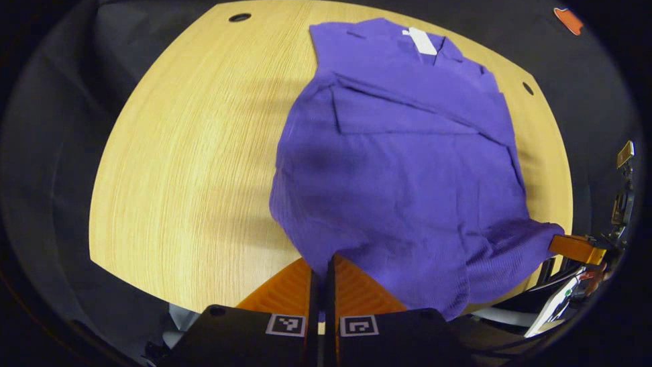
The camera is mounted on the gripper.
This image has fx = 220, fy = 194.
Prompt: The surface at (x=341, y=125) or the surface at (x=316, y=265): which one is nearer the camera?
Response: The surface at (x=316, y=265) is the nearer one.

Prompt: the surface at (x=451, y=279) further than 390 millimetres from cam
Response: no

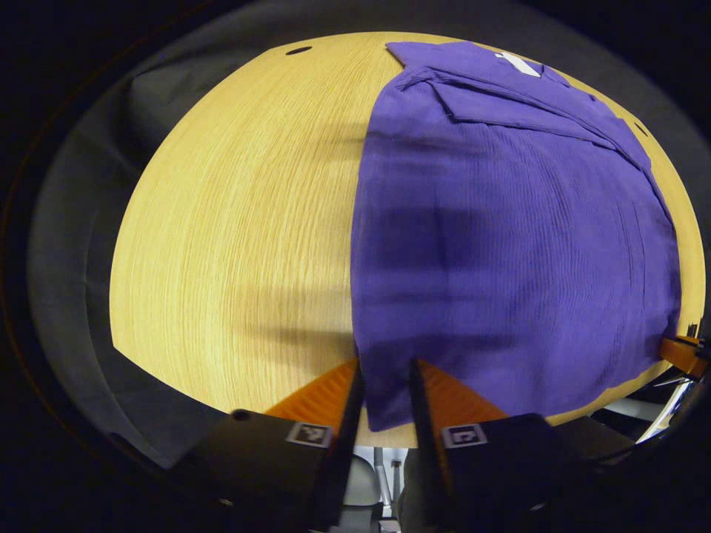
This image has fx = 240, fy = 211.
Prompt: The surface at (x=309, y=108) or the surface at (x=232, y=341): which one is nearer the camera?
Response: The surface at (x=232, y=341) is the nearer one.

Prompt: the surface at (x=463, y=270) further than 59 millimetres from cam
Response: yes

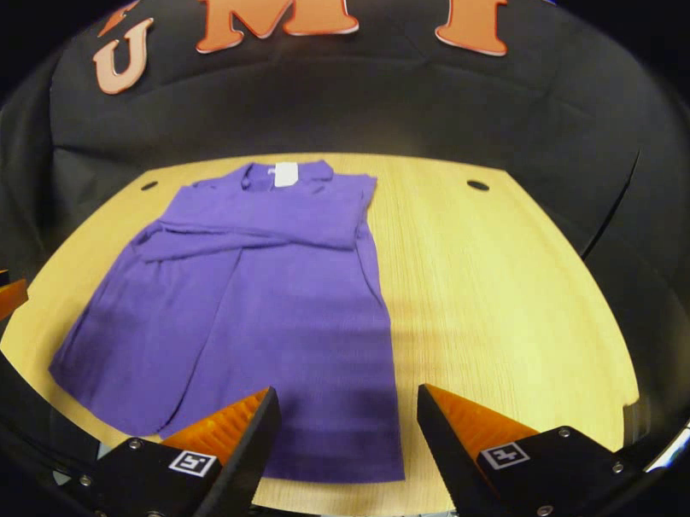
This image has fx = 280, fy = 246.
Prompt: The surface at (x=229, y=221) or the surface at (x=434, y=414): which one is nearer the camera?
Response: The surface at (x=434, y=414) is the nearer one.

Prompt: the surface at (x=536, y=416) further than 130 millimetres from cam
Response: yes

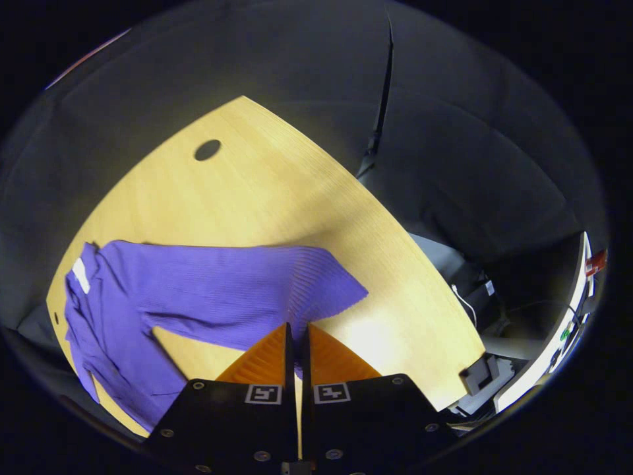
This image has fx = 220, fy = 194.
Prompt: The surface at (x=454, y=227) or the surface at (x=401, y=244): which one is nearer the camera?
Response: The surface at (x=401, y=244) is the nearer one.

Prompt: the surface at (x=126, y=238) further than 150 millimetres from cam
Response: yes

